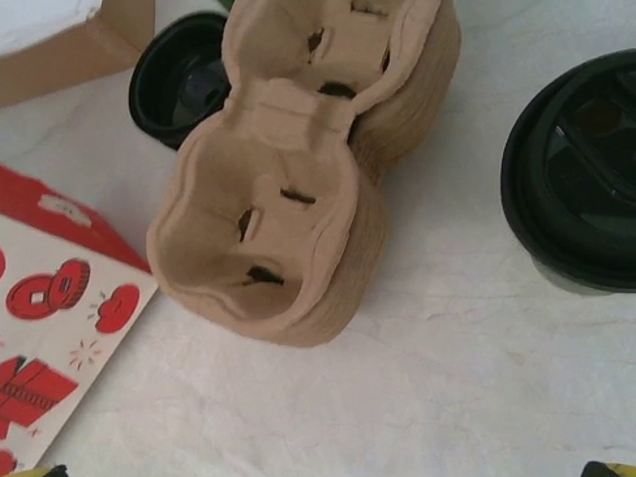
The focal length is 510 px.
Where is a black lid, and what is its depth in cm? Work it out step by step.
Location: (622, 164)
Endpoints: (620, 52), (620, 289)
Apparent size = 289 - 52 = 237 px
Physical size ≈ 8.2 cm
Distance = focal length * physical size / apparent size = 510 * 8.2 / 237 = 17.6 cm
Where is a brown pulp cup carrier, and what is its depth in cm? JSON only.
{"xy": [267, 232], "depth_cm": 28.7}
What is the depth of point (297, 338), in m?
0.25
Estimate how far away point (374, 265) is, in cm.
26.3
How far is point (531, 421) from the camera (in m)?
0.28
